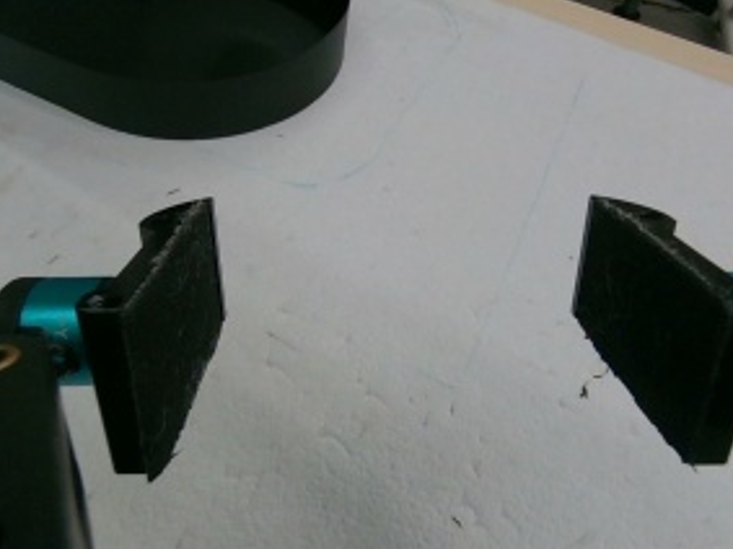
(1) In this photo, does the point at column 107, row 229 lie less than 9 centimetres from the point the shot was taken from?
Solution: no
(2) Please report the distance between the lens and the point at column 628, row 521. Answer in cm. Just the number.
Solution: 17.0
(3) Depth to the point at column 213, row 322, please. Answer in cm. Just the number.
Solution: 11.2
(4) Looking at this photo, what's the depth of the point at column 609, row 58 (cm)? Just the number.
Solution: 32.0
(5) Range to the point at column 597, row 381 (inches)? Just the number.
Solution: 7.7
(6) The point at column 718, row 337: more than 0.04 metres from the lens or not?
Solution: yes
